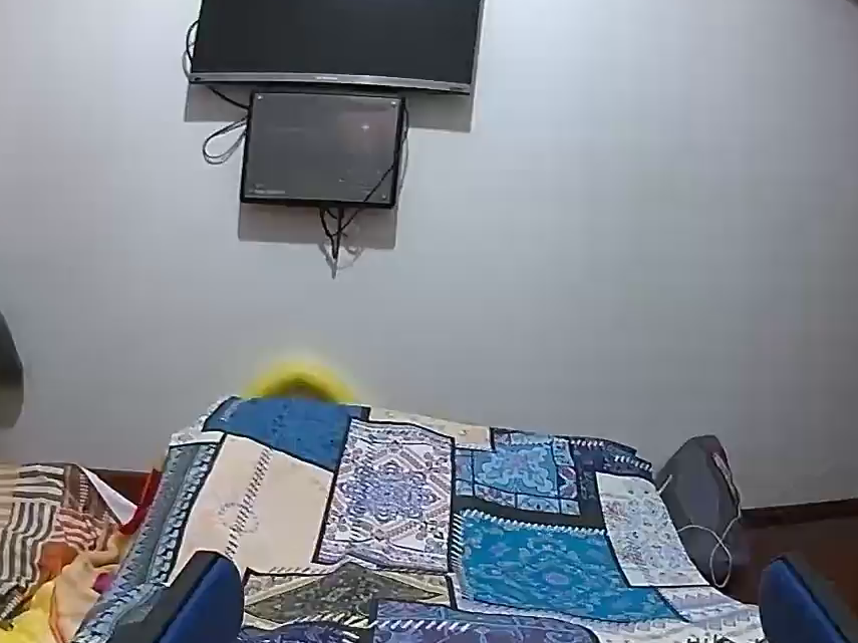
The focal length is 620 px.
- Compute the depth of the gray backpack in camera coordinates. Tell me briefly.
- From where the picture was taken, the gray backpack is about 1716 mm away.
